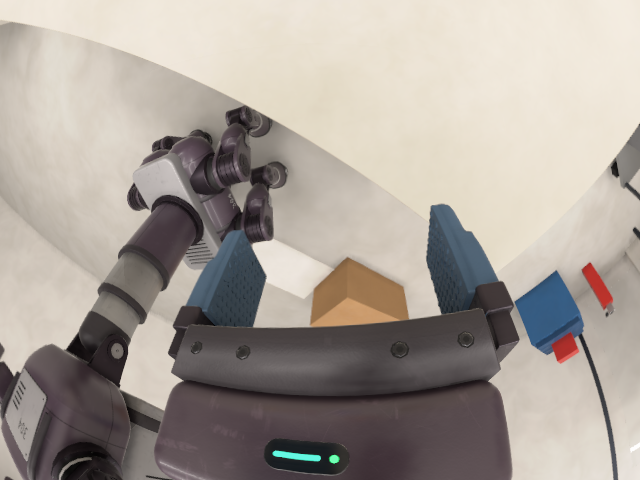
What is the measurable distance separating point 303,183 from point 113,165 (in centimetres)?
129.4

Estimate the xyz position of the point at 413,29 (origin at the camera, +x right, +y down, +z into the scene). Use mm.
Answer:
(115, -258, 216)

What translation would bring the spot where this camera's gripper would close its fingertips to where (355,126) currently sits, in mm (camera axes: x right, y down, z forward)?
(38, -156, 182)

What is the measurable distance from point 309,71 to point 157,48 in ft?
0.769

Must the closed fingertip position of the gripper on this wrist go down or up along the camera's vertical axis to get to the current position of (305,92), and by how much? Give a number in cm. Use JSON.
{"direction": "up", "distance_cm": 19.4}

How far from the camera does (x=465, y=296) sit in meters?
0.073

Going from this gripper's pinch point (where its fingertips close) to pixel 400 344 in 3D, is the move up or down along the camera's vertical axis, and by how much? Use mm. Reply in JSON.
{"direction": "down", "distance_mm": 24}

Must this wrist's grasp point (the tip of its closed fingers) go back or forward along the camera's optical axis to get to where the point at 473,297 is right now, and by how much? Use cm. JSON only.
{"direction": "back", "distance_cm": 5.9}

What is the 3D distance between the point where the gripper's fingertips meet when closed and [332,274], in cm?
152.2

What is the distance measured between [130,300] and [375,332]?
0.568 m

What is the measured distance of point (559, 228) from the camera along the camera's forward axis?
1251 millimetres

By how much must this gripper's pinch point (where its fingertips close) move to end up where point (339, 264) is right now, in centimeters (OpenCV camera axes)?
(11.7, 15.6, 148.3)

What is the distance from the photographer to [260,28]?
0.750 ft

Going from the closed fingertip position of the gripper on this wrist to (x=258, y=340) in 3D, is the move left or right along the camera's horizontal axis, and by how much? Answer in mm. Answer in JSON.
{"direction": "left", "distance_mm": 28}

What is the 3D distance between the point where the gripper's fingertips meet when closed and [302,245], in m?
1.411

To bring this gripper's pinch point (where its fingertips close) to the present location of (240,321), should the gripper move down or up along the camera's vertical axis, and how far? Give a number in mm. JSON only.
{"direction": "down", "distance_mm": 36}

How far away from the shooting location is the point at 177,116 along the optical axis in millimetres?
1024

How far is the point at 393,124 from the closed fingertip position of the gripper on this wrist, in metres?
0.253

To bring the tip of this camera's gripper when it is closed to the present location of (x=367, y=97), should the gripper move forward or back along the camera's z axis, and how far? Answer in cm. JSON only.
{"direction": "forward", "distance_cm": 15.4}

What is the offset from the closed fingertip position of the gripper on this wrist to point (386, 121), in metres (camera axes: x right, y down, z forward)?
(0.080, -0.162, 0.173)
